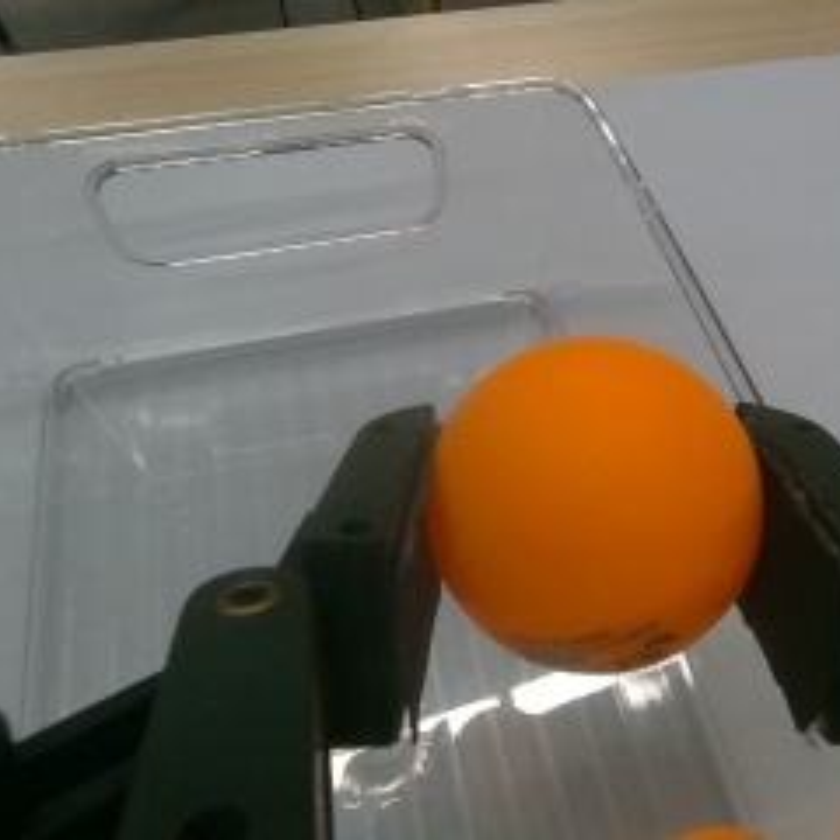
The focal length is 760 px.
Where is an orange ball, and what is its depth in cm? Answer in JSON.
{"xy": [596, 495], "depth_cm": 6.7}
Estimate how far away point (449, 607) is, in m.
0.192
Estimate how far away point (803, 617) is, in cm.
7.2
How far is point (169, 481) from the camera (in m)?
0.208
